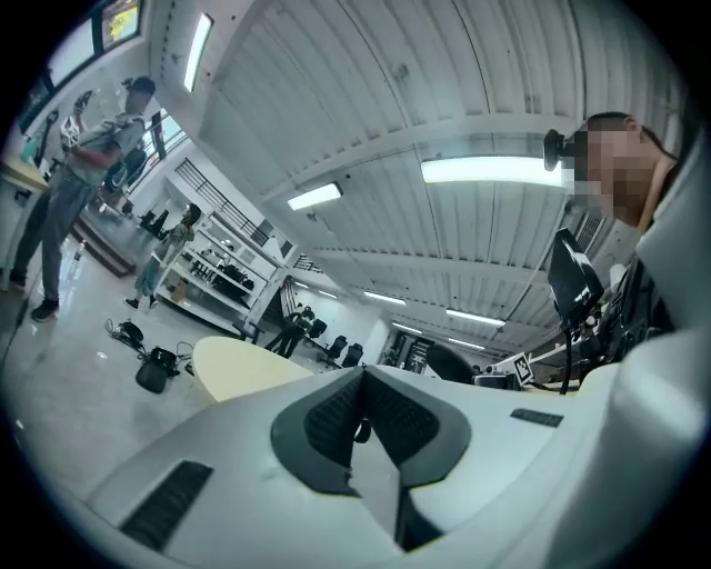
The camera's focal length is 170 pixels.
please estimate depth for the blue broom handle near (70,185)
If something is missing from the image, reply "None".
None
Give the pixel coordinates of any tabletop. If something is missing from the image, reply "None".
(239,367)
how far the surface at (386,337) from the surface at (326,143)
~5.62 m
Say the depth of the surface at (480,341).
~4.52 m
